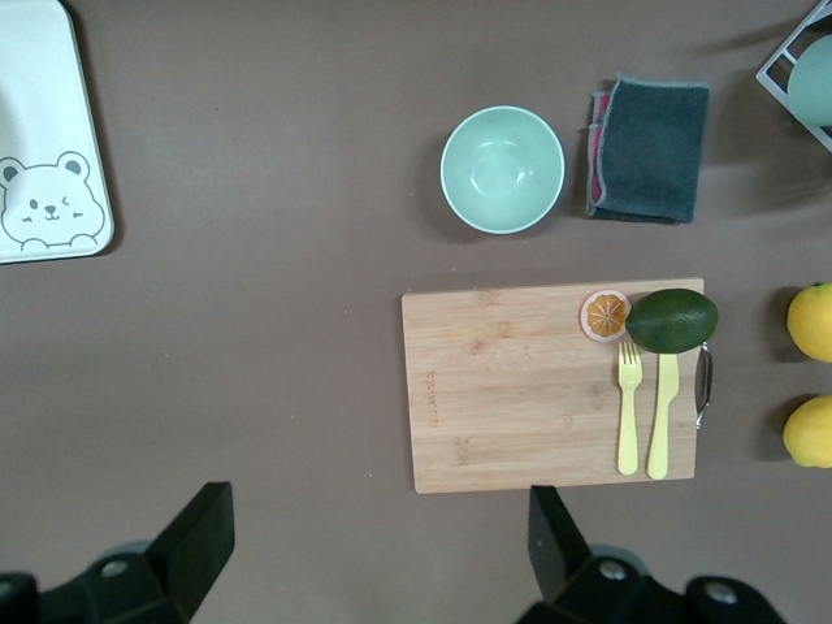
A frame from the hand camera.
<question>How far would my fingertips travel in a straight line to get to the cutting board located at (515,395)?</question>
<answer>16.8 in, roughly.</answer>
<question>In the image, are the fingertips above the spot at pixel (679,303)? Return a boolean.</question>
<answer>False.</answer>
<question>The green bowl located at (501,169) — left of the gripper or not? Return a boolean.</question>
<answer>false</answer>
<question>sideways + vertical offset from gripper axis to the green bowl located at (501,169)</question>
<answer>The alignment correction needed for the green bowl located at (501,169) in the gripper's own frame is 3.9 in to the right and 6.6 in up.</answer>
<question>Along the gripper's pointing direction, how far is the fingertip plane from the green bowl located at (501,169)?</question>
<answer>15.0 in along the approach axis.</answer>
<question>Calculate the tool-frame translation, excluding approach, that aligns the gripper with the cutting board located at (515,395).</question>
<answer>You'd move 4.9 in to the right and 3.1 in down.</answer>
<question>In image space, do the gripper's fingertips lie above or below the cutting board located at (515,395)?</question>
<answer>The gripper's fingertips appear below the cutting board located at (515,395) in the image.</answer>
